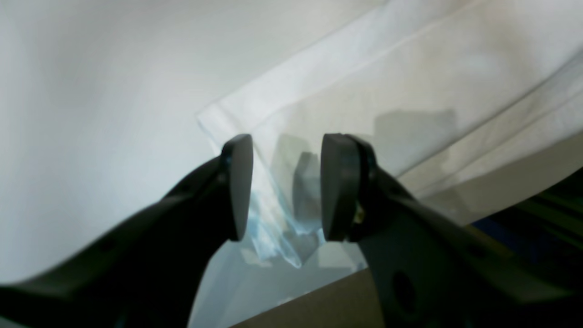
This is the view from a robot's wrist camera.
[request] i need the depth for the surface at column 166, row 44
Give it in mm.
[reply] 160 millimetres.
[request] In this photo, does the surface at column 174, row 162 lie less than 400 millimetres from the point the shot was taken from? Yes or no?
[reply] Yes.
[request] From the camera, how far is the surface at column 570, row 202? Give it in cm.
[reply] 23.3 centimetres.
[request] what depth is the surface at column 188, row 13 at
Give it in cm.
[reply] 15.6 centimetres.
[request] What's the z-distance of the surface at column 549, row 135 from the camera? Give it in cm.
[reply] 18.6 centimetres.
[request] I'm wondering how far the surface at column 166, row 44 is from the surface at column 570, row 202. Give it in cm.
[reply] 37.3 centimetres.
